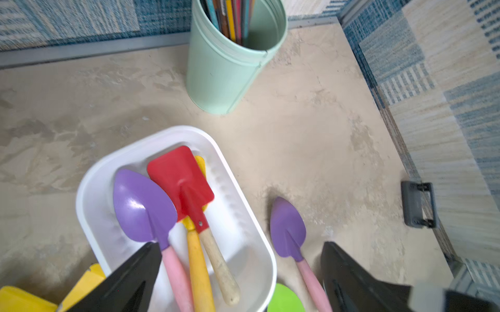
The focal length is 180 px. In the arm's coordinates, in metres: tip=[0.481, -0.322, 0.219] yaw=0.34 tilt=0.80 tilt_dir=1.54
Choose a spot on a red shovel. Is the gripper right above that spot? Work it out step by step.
Red shovel: pixel (174, 170)
Going straight down, the gripper lands at: (200, 220)
Error right in the image ≈ -0.040 m
Error up in the image ≈ 0.064 m
Image right, in the arm's axes = (cos(yaw), sin(yaw)) = (cos(0.34), sin(0.34)) = (0.943, 0.333)
Image up, in the arm's axes = (-sin(yaw), cos(yaw)) = (-0.333, 0.943)
Move = error right * image right + error up * image up = -0.040 * (0.943, 0.333) + 0.064 * (-0.333, 0.943) = (-0.059, 0.047) m
New position = tip + move = (0.481, -0.322) + (-0.059, 0.047) = (0.422, -0.275) m
Distance to move = sqrt((-0.059)^2 + 0.047^2) = 0.075 m
Lined up (within 0.02 m)? 0.075 >= 0.02, so no
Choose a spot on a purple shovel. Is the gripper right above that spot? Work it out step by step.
Purple shovel: pixel (287, 222)
Going straight down, the gripper lands at: (200, 220)
Error right in the image ≈ 0.154 m
Error up in the image ≈ -0.011 m
Image right, in the arm's axes = (cos(yaw), sin(yaw)) = (cos(0.34), sin(0.34)) = (0.943, 0.333)
Image up, in the arm's axes = (-sin(yaw), cos(yaw)) = (-0.333, 0.943)
Move = error right * image right + error up * image up = 0.154 * (0.943, 0.333) + (-0.011) * (-0.333, 0.943) = (0.149, 0.041) m
New position = tip + move = (0.481, -0.322) + (0.149, 0.041) = (0.630, -0.281) m
Distance to move = sqrt(0.149^2 + 0.041^2) = 0.155 m
Lined up (within 0.02 m)? 0.155 >= 0.02, so no
